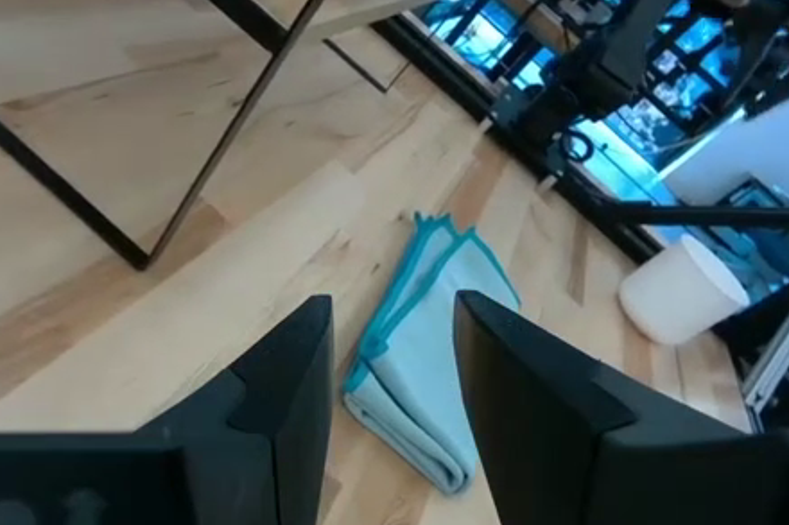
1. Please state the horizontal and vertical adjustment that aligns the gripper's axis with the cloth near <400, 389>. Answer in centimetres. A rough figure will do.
2cm to the right; 14cm down
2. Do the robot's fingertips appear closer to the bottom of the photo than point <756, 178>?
yes
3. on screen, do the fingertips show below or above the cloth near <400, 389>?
above
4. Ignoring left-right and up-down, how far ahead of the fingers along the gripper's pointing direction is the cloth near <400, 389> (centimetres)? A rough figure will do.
around 16cm
